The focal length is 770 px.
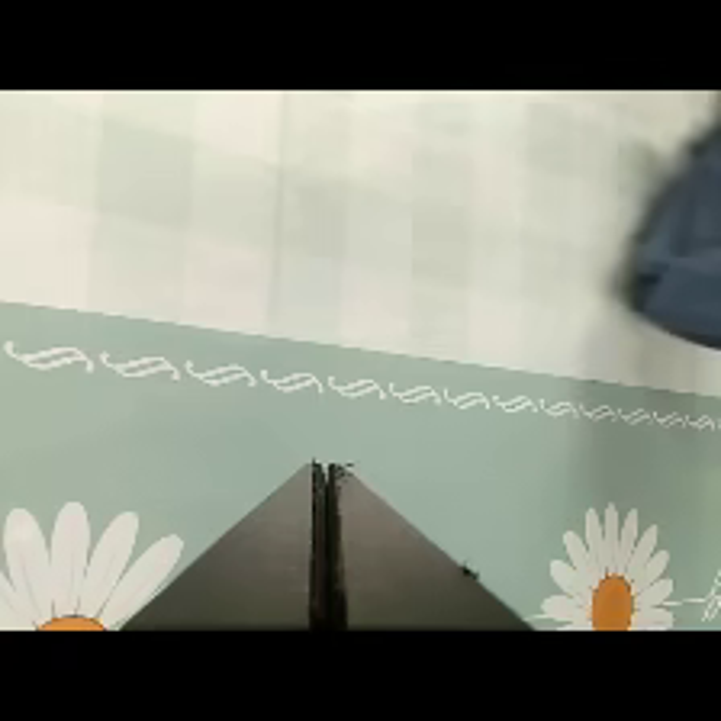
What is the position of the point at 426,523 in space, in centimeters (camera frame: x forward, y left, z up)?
(37.0, -4.3, -7.2)

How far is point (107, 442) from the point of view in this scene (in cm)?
28.6

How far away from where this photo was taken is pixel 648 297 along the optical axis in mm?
464

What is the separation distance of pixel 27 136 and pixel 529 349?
266mm

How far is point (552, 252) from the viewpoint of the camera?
1.412ft

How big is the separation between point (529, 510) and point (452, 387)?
8.3cm

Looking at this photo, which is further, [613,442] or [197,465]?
[613,442]

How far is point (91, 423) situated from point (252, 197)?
4.56 inches

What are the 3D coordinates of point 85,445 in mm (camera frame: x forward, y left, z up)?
(281, 91, -26)

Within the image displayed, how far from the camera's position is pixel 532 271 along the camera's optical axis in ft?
1.38

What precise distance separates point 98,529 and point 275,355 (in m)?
0.10

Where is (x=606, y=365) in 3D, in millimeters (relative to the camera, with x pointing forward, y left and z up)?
(451, -158, 5)

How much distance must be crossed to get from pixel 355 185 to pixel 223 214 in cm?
7.1

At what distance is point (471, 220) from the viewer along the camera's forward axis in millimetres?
398

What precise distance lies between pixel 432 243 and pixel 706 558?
28.9cm

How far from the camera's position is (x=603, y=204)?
0.46m

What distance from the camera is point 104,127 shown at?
0.29 metres

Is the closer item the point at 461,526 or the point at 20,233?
the point at 20,233

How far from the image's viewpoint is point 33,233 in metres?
0.28

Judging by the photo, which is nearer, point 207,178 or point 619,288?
point 207,178

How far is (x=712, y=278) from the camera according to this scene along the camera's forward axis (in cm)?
43.0
